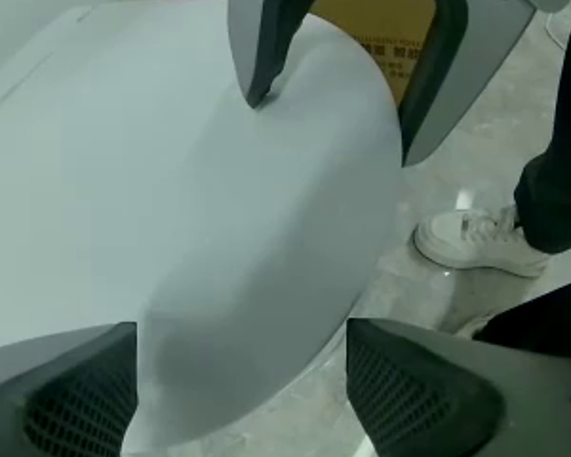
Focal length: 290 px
Q: Identify the one closer to the camera: the point at (469,191) or the point at (341,50). Reply in plain English.
A: The point at (341,50).
Q: Could you tell me how far apart the point at (341,50) and the point at (505,162) really are? Reply in plain English.
A: I'd say 0.670 metres.
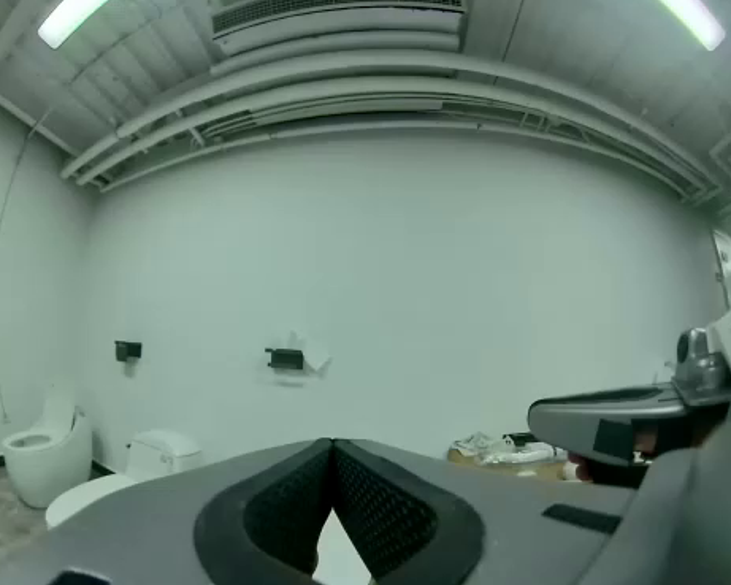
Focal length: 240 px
Q: Identify the one closer to the camera: the point at (357,154) or the small black wall holder near (286,359). Reply in plain English.
A: The small black wall holder near (286,359).
Q: Could you tell me how far apart the point at (199,290) and the small black wall holder near (286,359) really are? Reply in plain English.
A: I'd say 0.683 metres.
